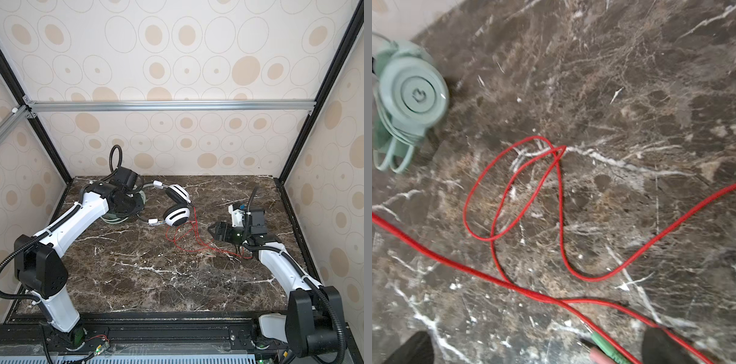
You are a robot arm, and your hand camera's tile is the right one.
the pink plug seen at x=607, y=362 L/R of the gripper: right
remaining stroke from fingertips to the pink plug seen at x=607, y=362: 59 mm
